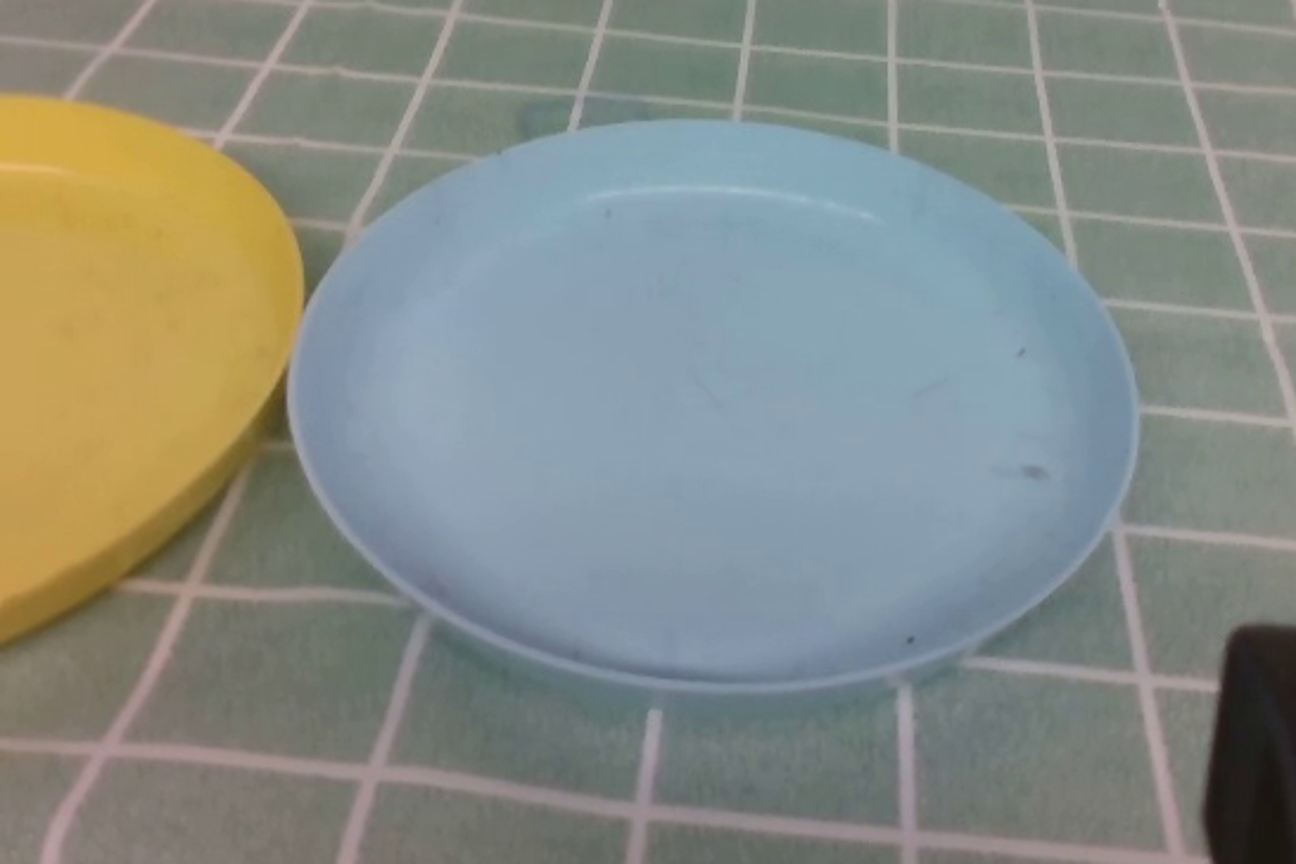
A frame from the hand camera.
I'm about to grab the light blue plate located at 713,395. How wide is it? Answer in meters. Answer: About 0.190 m across.
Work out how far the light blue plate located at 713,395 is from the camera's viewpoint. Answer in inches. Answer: Looks like 13.5 in.
